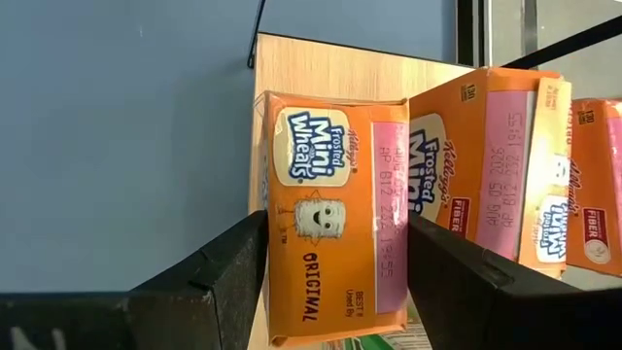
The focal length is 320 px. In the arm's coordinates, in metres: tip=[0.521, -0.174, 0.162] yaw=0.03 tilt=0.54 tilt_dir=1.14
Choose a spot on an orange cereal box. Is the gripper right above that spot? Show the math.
Orange cereal box: at (335, 149)
Spot straight below the gripper: (339, 227)
Offset right in the picture: about -0.009 m
Offset up in the picture: about 0.022 m
Picture right, in the arm's axes = (cos(yaw), sin(yaw)) = (cos(0.03), sin(0.03)) = (1.000, 0.030)
Picture up, in the arm's axes = (-sin(yaw), cos(yaw)) = (-0.030, 1.000)
Move = offset right * picture right + offset up * picture up = -0.009 * (1.000, 0.030) + 0.022 * (-0.030, 1.000) = (-0.010, 0.022) m
Goal = tip + move = (0.521, -0.174) + (-0.010, 0.022) = (0.511, -0.152) m
Length of the move = sqrt((-0.010)^2 + 0.022^2) = 0.024 m
Lined up (within 0.02 m)? 0.024 >= 0.02, so no
